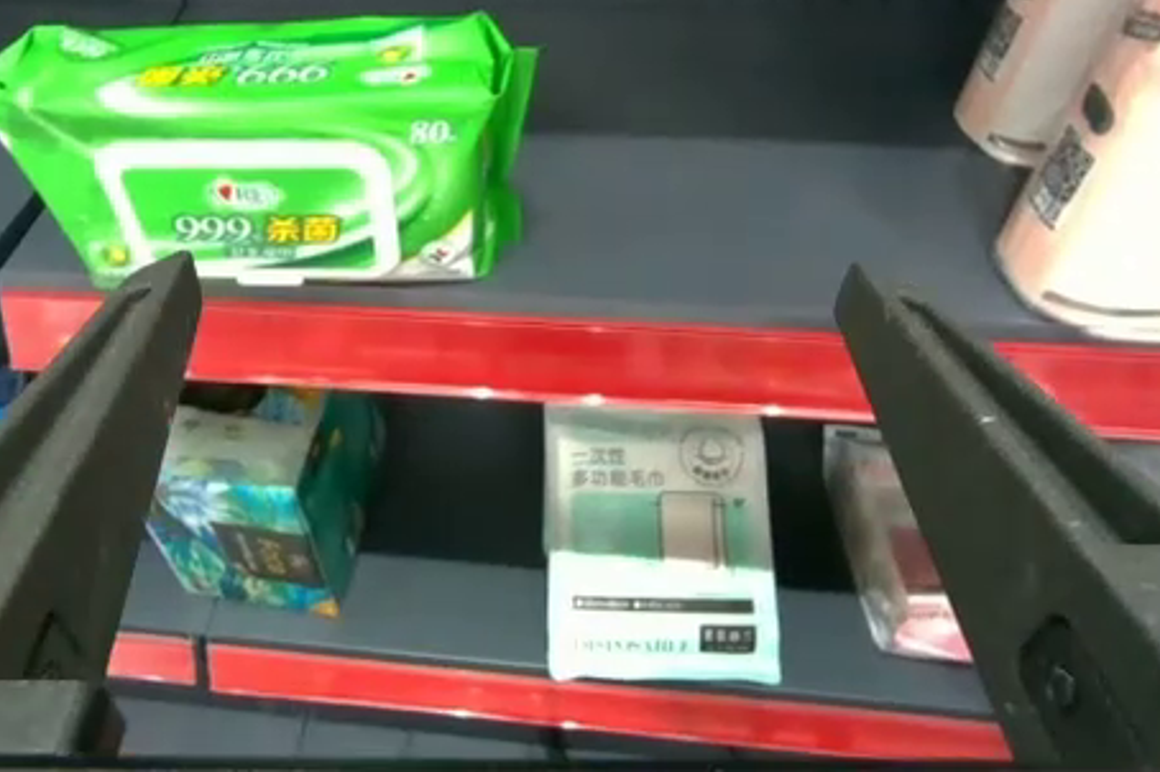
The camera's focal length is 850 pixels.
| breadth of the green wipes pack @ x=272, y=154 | 10 cm |
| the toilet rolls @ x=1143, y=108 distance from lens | 29 cm |
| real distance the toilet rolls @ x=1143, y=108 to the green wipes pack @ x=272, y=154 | 30 cm |
